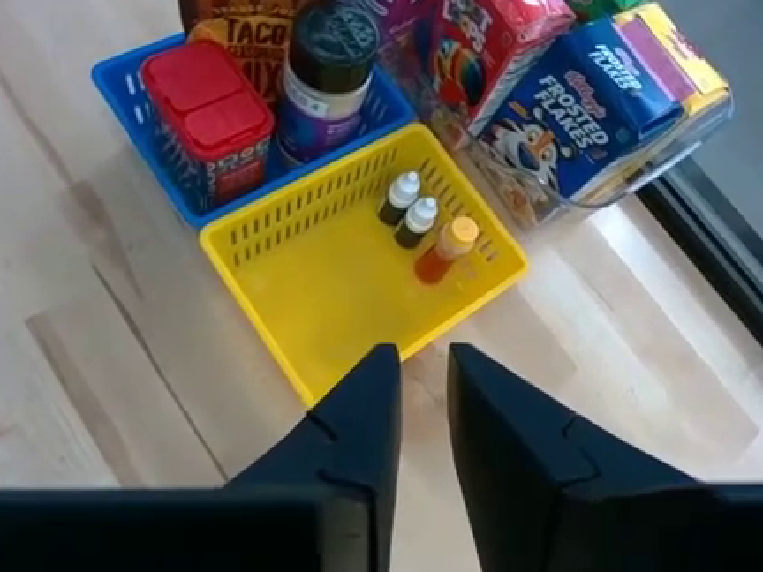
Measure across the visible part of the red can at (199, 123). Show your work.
Real size ≈ 6.0 cm
Opposite edges: (159, 144), (259, 94)
Size in pixels = √((259 - 159)² + (144 - 94)²) = 112 px
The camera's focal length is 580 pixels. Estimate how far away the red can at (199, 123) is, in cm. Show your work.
Depth = focal length × real size / size in pixels = 580 × 6.0 / 112 = 31.1 cm
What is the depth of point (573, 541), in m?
0.055
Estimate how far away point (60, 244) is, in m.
0.330
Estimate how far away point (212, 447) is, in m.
0.309
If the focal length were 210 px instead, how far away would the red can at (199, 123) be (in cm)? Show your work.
Depth = focal length × real size / size in pixels = 210 × 6.0 / 112 = 11.2 cm
